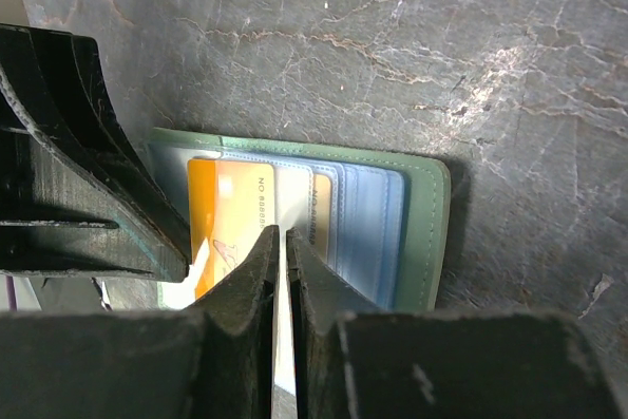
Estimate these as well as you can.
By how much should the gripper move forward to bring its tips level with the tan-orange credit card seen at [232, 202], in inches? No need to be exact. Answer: 1 in.
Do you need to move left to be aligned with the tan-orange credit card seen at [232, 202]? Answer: Yes.
